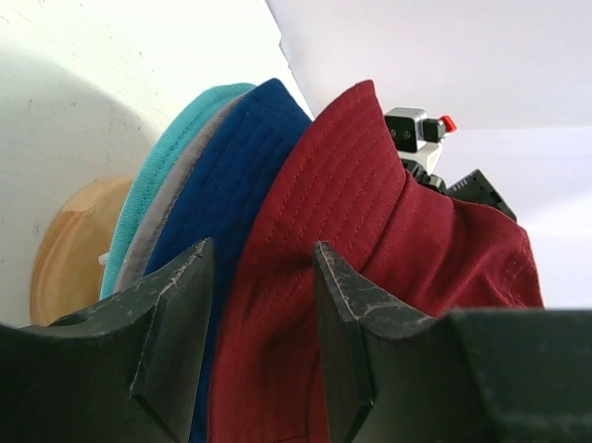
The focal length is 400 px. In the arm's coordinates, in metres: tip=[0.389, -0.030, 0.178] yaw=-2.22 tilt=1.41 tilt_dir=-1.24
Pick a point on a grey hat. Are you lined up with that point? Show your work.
Grey hat: pixel (167, 201)
Going straight down, the gripper lands at: (263, 249)
Error right in the picture ≈ -0.015 m
Error up in the picture ≈ 0.018 m
Picture right, in the arm's axes = (cos(yaw), sin(yaw)) = (cos(-2.22), sin(-2.22)) = (-0.605, -0.797)
Picture up, in the arm's axes = (-sin(yaw), cos(yaw)) = (0.797, -0.605)
Move = error right · picture right + error up · picture up = -0.015 · (-0.605, -0.797) + 0.018 · (0.797, -0.605) = (0.023, 0.001) m
Goal = tip + move = (0.389, -0.030) + (0.023, 0.001) = (0.412, -0.029) m
Distance to move = √(0.023² + 0.001²) = 0.023 m
Lined up (within 0.02 m)? 0.023 ≥ 0.02, so no
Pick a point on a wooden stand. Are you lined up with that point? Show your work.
Wooden stand: pixel (68, 241)
Going straight down, the gripper lands at: (263, 249)
Error right in the picture ≈ 0.058 m (as if seen from straight overhead; perspective puts the point's pixel left of the landing spot)
Error up in the picture ≈ 0.001 m
Picture right, in the arm's axes = (cos(yaw), sin(yaw)) = (cos(-2.22), sin(-2.22)) = (-0.605, -0.797)
Picture up, in the arm's axes = (-sin(yaw), cos(yaw)) = (0.797, -0.605)
Move = error right · picture right + error up · picture up = 0.058 · (-0.605, -0.797) + 0.001 · (0.797, -0.605) = (-0.034, -0.047) m
Goal = tip + move = (0.389, -0.030) + (-0.034, -0.047) = (0.355, -0.077) m
Distance to move = √((-0.034)² + (-0.047)²) = 0.058 m
Lined up (within 0.02 m)? 0.058 ≥ 0.02, so no
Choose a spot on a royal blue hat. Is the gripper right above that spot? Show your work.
Royal blue hat: pixel (234, 181)
Going straight down, the gripper lands at: (263, 249)
Error right in the picture ≈ 0.006 m (as if seen from straight overhead; perspective puts the point's pixel left of the landing spot)
Error up in the picture ≈ 0.027 m
Picture right, in the arm's axes = (cos(yaw), sin(yaw)) = (cos(-2.22), sin(-2.22)) = (-0.605, -0.797)
Picture up, in the arm's axes = (-sin(yaw), cos(yaw)) = (0.797, -0.605)
Move = error right · picture right + error up · picture up = 0.006 · (-0.605, -0.797) + 0.027 · (0.797, -0.605) = (0.018, -0.021) m
Goal = tip + move = (0.389, -0.030) + (0.018, -0.021) = (0.407, -0.051) m
Distance to move = √(0.018² + (-0.021)²) = 0.028 m
Lined up (within 0.02 m)? 0.028 ≥ 0.02, so no
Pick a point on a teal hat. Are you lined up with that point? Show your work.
Teal hat: pixel (194, 110)
Going straight down, the gripper lands at: (263, 249)
Error right in the picture ≈ 0.008 m (as if seen from straight overhead; perspective puts the point's pixel left of the landing spot)
Error up in the picture ≈ 0.059 m
Picture right, in the arm's axes = (cos(yaw), sin(yaw)) = (cos(-2.22), sin(-2.22)) = (-0.605, -0.797)
Picture up, in the arm's axes = (-sin(yaw), cos(yaw)) = (0.797, -0.605)
Move = error right · picture right + error up · picture up = 0.008 · (-0.605, -0.797) + 0.059 · (0.797, -0.605) = (0.042, -0.042) m
Goal = tip + move = (0.389, -0.030) + (0.042, -0.042) = (0.431, -0.072) m
Distance to move = √(0.042² + (-0.042)²) = 0.059 m
Lined up (within 0.02 m)? 0.059 ≥ 0.02, so no
